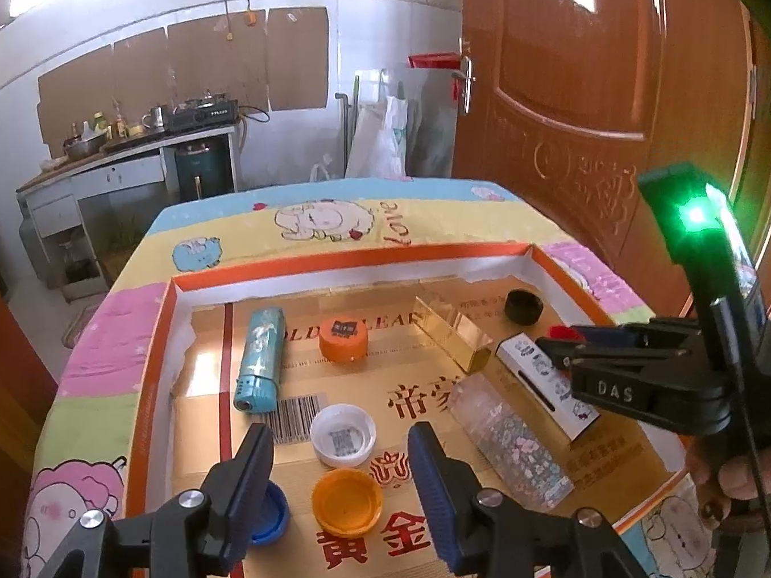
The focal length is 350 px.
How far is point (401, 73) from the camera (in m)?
1.62
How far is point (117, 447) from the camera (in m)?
0.16
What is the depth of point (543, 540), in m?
0.06
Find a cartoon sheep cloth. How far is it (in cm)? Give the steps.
Location: (316, 219)
Edges: (274, 218), (373, 221)
Size in the image = sqrt((373 - 274)^2 + (221 - 218)^2) = 99 px
True size ≈ 10.9 cm
Distance = focal length * true size / size in the image = 350 * 10.9 / 99 = 38.5 cm
